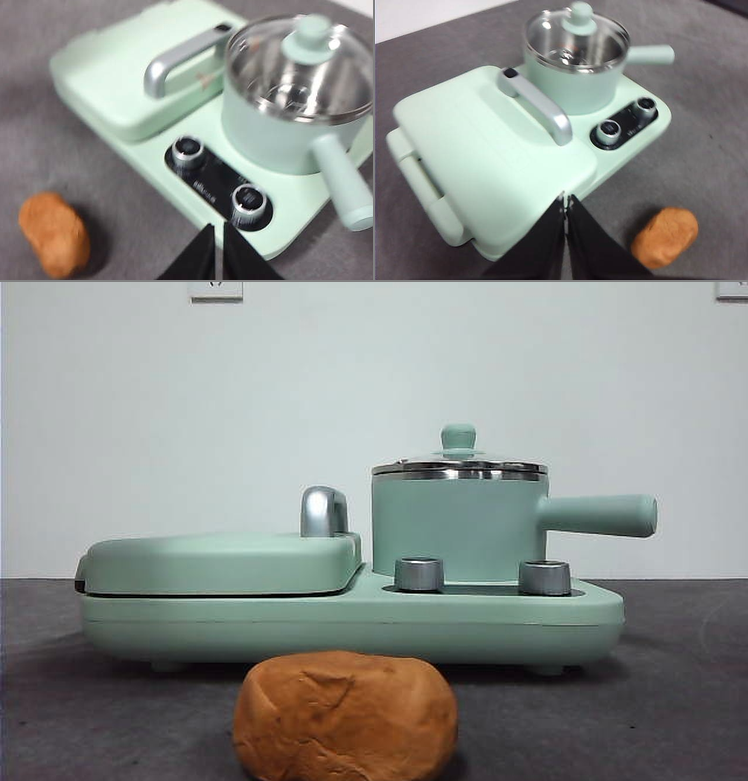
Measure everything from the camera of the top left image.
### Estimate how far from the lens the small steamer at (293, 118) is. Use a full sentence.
The depth of the small steamer at (293, 118) is 0.296 meters.

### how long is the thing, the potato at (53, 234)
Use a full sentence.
In real life, the potato at (53, 234) is about 0.089 meters long.

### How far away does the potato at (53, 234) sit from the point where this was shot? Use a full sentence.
The potato at (53, 234) lies at roughly 0.315 meters from the camera.

